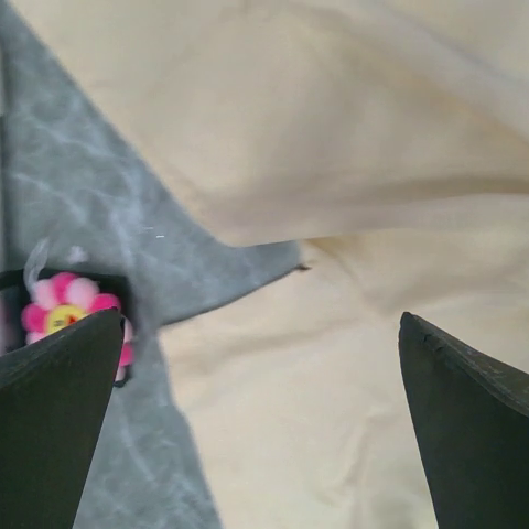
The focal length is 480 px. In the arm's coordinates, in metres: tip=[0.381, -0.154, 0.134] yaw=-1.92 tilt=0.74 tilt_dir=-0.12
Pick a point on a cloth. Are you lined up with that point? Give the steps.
Cloth: pixel (488, 149)
Spot straight below the gripper: (311, 265)
Gap right in the image: about 0.085 m
Gap up in the image: about 0.062 m
Image right, in the arm's axes = (cos(yaw), sin(yaw)) = (cos(-1.92), sin(-1.92)) = (-0.342, -0.940)
Image up, in the arm's axes = (-sin(yaw), cos(yaw)) = (0.940, -0.342)
Move = gap right * image right + gap up * image up = 0.085 * (-0.342, -0.940) + 0.062 * (0.940, -0.342) = (0.029, -0.101) m
New position = tip + move = (0.381, -0.154) + (0.029, -0.101) = (0.410, -0.255) m
Distance to move = sqrt(0.029^2 + (-0.101)^2) = 0.105 m
Lined up (within 0.02 m)? 0.105 >= 0.02, so no
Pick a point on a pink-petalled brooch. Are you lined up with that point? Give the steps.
Pink-petalled brooch: pixel (67, 298)
Spot straight below the gripper: (311, 265)
Gap right in the image: about -0.136 m
Gap up in the image: about -0.022 m
Image right, in the arm's axes = (cos(yaw), sin(yaw)) = (cos(-1.92), sin(-1.92)) = (-0.342, -0.940)
Image up, in the arm's axes = (-sin(yaw), cos(yaw)) = (0.940, -0.342)
Move = gap right * image right + gap up * image up = -0.136 * (-0.342, -0.940) + (-0.022) * (0.940, -0.342) = (0.026, 0.135) m
New position = tip + move = (0.381, -0.154) + (0.026, 0.135) = (0.407, -0.019) m
Distance to move = sqrt(0.026^2 + 0.135^2) = 0.137 m
Lined up (within 0.02 m)? 0.137 >= 0.02, so no
